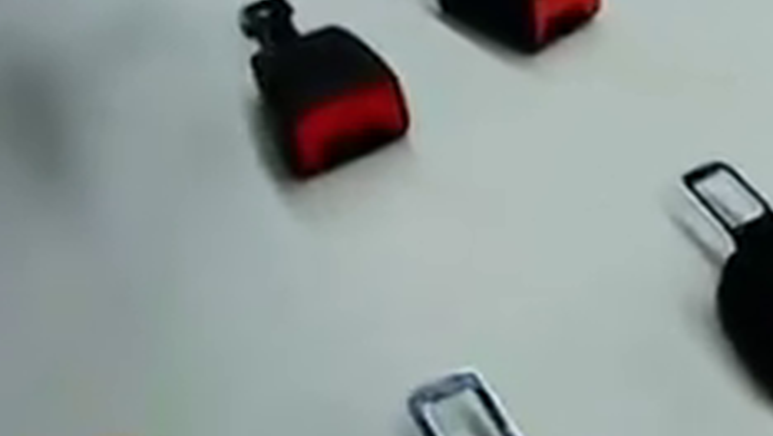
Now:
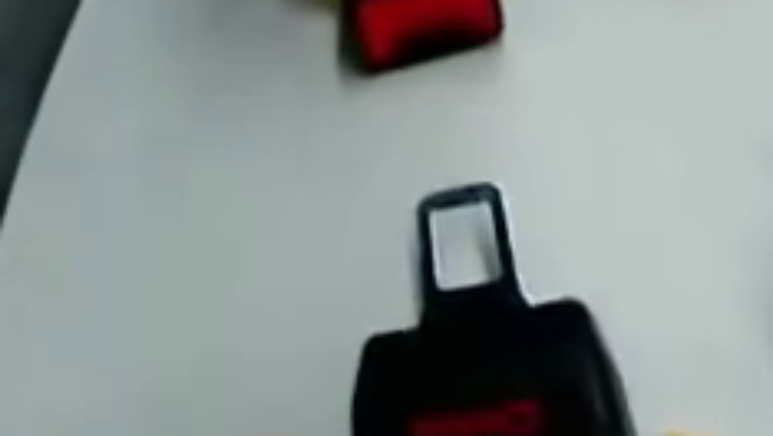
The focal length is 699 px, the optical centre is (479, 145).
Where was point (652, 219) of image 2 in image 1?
[573, 261]
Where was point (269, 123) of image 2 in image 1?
[220, 236]
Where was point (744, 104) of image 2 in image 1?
[617, 160]
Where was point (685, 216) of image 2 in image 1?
[597, 254]
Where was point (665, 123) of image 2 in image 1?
[560, 186]
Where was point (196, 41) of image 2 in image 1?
[114, 167]
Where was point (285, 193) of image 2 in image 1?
[261, 294]
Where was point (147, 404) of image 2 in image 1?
out of view
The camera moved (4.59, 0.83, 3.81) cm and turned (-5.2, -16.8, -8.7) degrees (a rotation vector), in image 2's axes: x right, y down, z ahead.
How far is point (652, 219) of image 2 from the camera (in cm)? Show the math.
In image 1: (573, 261)
Lens distortion: small
Without the rotation = (573, 261) rotated by (5.2, 16.8, 8.7) degrees = (778, 233)
Disparity in x = 778 - 652 = 126 px
Pixels from centre = 778 - 479 = 299 px
Depth = (focal length * move right - pixels from centre * move ahead) / disparity = (699 * 4.59 - 299 * 3.81) / 126 = (3208.41 - 1139.19) / 126 = 2069.22 / 126 = 16.4 cm
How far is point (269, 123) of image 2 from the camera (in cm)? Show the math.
In image 1: (220, 236)
Lens distortion: too large to triangulate
Depth by eye ≈ 22.2 cm
